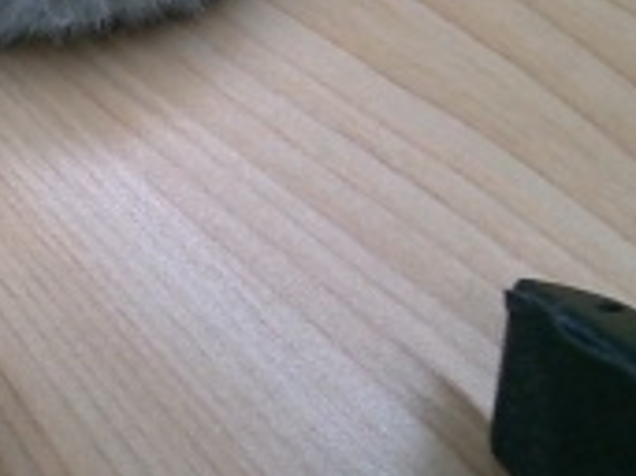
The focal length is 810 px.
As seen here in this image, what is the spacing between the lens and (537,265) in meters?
0.129

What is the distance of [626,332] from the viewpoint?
8.4cm

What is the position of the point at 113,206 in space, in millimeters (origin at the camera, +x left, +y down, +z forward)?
(31, -5, 120)

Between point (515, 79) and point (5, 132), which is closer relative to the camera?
point (5, 132)

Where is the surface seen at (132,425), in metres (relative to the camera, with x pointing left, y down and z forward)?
(0.024, 0.025, 0.103)

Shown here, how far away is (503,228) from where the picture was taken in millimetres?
131

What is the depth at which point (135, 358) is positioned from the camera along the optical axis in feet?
0.354

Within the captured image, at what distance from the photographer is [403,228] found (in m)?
0.128

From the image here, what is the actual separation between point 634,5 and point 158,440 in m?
0.118

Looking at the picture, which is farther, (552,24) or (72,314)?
(552,24)

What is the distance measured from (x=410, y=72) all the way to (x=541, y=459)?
7.6 centimetres

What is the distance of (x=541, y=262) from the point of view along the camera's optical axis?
5.08 inches

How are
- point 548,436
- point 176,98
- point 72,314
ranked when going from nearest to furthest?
1. point 548,436
2. point 72,314
3. point 176,98

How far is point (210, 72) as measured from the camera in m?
0.137

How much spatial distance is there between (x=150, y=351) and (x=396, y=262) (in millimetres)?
39

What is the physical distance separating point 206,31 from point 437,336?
65 millimetres

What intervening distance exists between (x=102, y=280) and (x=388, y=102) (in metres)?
0.057

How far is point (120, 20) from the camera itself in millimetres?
138

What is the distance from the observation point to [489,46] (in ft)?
0.495

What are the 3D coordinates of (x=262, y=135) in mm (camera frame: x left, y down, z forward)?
(9, -16, 132)

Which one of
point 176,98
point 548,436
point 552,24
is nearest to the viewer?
point 548,436

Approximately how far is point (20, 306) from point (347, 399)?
1.85 inches
